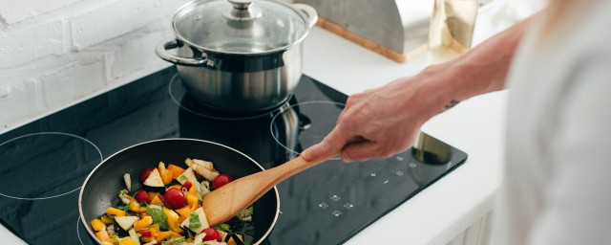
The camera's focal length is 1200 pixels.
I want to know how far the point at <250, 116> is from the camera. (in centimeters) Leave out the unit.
181.9
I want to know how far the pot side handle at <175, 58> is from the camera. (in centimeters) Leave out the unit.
171.7
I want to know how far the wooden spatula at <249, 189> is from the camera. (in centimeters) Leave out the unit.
155.1
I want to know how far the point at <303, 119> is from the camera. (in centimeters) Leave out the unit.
182.5
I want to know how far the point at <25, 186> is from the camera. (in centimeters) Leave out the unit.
163.7
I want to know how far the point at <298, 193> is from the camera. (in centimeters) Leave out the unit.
163.9
